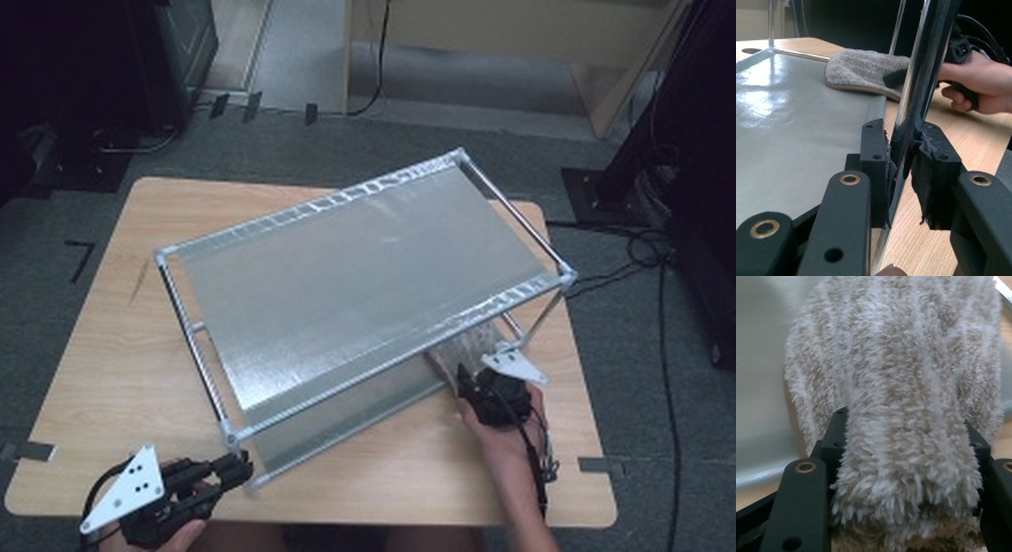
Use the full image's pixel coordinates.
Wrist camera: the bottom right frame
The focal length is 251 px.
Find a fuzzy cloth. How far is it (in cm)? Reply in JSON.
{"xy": [902, 391], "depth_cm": 8.0}
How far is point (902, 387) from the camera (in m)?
0.081
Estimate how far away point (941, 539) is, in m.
0.074
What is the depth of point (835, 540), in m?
0.067
